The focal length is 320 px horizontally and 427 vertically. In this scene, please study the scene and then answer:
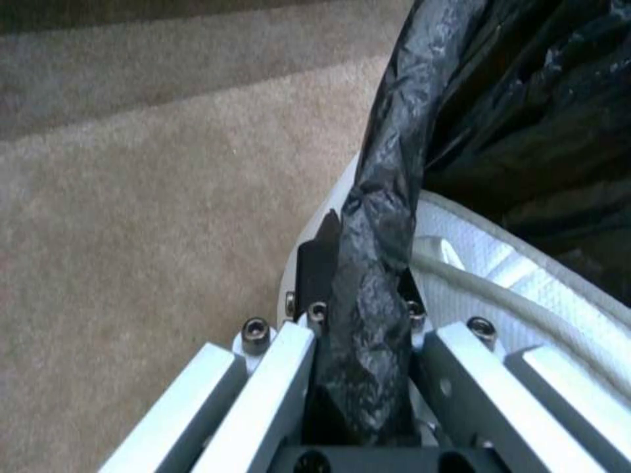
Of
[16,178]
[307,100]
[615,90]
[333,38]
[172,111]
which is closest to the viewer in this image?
[615,90]

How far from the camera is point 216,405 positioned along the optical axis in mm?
78

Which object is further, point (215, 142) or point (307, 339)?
point (215, 142)

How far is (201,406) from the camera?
7.3 cm

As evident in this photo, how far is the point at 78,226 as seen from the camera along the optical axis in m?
0.384

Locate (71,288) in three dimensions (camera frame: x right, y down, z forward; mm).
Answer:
(-274, 47, 361)

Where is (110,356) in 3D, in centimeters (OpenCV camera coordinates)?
(-22.5, 10.2, 35.4)

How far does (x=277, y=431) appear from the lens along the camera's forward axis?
0.072 metres

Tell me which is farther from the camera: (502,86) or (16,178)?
(16,178)

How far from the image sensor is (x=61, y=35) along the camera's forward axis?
0.453m

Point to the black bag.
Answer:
(387, 196)

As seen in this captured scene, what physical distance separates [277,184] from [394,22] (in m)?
0.464

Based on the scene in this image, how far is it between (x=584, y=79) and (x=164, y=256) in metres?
0.418

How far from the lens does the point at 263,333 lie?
0.335ft

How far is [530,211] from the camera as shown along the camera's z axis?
0.640 feet

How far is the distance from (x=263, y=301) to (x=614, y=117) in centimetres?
36.8

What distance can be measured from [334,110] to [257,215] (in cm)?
22.9

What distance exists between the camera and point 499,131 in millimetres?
182
